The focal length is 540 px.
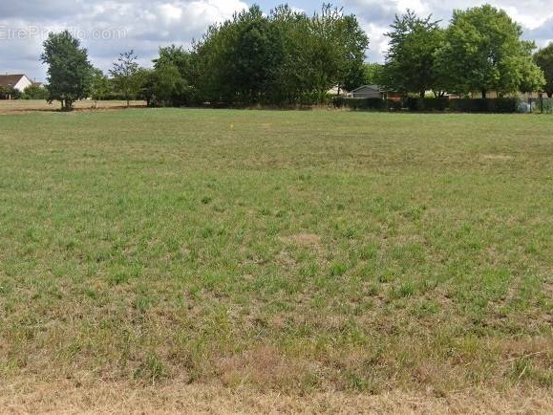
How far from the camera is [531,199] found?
9.46 metres

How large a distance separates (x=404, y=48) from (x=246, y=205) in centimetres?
5481

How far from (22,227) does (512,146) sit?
52.6 ft

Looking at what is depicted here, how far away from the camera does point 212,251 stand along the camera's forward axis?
6.54 meters

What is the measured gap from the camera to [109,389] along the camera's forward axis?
11.7 ft

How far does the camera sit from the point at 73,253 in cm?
648

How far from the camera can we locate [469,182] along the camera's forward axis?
37.5 ft

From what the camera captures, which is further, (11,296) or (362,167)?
(362,167)

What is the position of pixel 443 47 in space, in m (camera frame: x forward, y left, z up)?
(55.39, -17.27, 16.53)

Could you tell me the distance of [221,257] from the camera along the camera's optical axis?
6.28 metres

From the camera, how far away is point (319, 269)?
5.89 metres

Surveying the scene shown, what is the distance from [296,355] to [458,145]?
1636 cm

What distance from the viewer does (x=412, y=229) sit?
7489 mm

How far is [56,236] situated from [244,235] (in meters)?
2.42

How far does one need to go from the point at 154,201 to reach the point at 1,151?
10.8m

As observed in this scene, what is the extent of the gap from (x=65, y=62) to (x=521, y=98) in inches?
1887

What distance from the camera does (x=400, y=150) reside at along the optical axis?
17.6m

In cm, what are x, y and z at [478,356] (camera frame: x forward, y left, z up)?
(387, -147, -107)

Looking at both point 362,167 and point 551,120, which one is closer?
point 362,167

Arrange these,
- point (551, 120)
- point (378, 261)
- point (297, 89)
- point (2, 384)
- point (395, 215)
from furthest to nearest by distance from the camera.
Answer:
point (297, 89) > point (551, 120) > point (395, 215) > point (378, 261) > point (2, 384)

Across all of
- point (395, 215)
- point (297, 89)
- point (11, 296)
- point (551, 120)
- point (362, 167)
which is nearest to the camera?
point (11, 296)

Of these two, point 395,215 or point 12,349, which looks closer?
point 12,349

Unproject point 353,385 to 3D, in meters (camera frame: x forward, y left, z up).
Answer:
(3.54, -0.51, -1.17)
